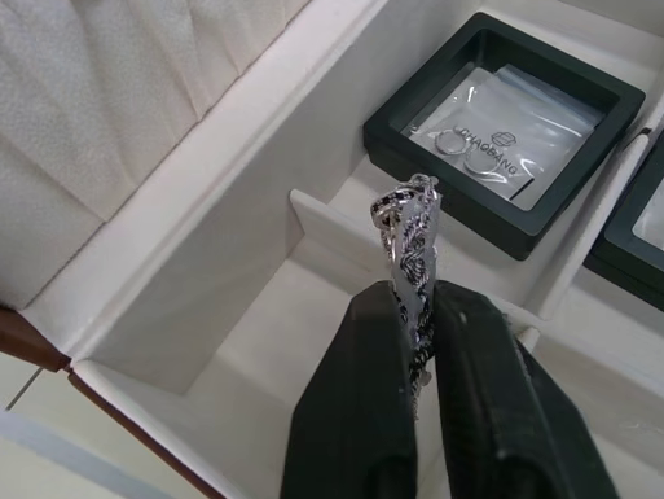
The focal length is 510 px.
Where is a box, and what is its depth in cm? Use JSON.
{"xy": [487, 43], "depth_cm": 19.6}
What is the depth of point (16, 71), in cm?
9.7
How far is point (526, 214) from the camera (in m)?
0.162
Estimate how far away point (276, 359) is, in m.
0.168
